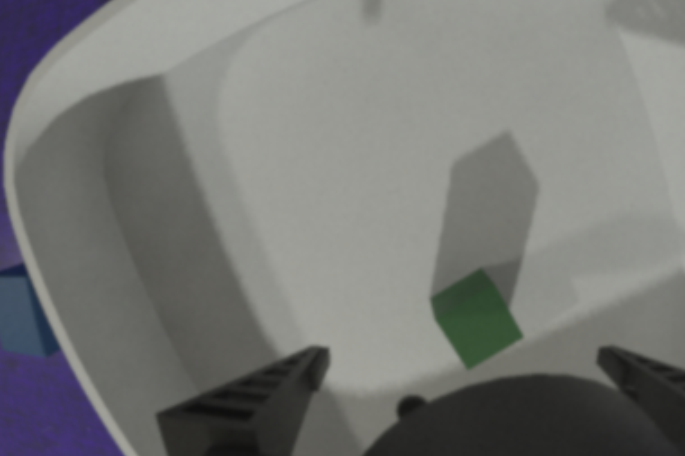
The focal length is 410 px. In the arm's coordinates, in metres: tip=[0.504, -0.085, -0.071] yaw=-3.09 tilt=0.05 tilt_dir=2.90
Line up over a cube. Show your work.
Cube: pixel (474, 318)
Where the gripper would land: (457, 326)
Gap right in the image ~ 0.006 m
Gap up in the image ~ 0.004 m
Image right, in the arm's axes = (cos(yaw), sin(yaw)) = (cos(-3.09), sin(-3.09)) = (-0.999, -0.052)
Image up, in the arm's axes = (-sin(yaw), cos(yaw)) = (0.052, -0.999)
Move = gap right * image right + gap up * image up = 0.006 * (-0.999, -0.052) + 0.004 * (0.052, -0.999) = (-0.006, -0.004) m
Target = tip + move = (0.504, -0.085) + (-0.006, -0.004) = (0.498, -0.089) m
Distance to move = sqrt((-0.006)**2 + (-0.004)**2) = 0.007 m
Lined up before the move (within 0.02 m)? 0.007 < 0.02, so yes
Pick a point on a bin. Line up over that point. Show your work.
Bin: pixel (388, 175)
Where the gripper would land: (457, 326)
Gap right in the image ~ -0.026 m
Gap up in the image ~ 0.053 m
Image right, in the arm's axes = (cos(yaw), sin(yaw)) = (cos(-3.09), sin(-3.09)) = (-0.999, -0.052)
Image up, in the arm's axes = (-sin(yaw), cos(yaw)) = (0.052, -0.999)
Move = gap right * image right + gap up * image up = -0.026 * (-0.999, -0.052) + 0.053 * (0.052, -0.999) = (0.029, -0.052) m
Target = tip + move = (0.504, -0.085) + (0.029, -0.052) = (0.533, -0.137) m
Distance to move = sqrt(0.029**2 + (-0.052)**2) = 0.060 m
Lined up before the move (within 0.02 m)? 0.060 >= 0.02, so no
